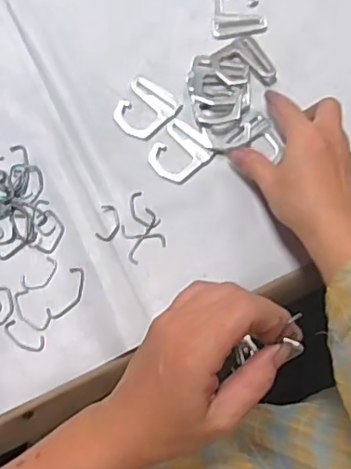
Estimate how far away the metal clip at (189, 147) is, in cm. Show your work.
Endpoints: (197, 129), (163, 179)
Actual size ≈ 5.2 cm
Size in pixels = sqrt((197 - 163)^2 + (179 - 129)^2) = 60 px
Focal length ≈ 570 px
Depth = focal length * actual size / size in pixels = 570 * 5.2 / 60 = 49.4 cm
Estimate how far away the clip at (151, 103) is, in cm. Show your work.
Endpoints: (162, 87), (130, 136)
Actual size ≈ 5.1 cm
Size in pixels = sqrt((162 - 130)^2 + (136 - 87)^2) = 59 px
Depth = focal length * actual size / size in pixels = 570 * 5.1 / 59 = 49.3 cm
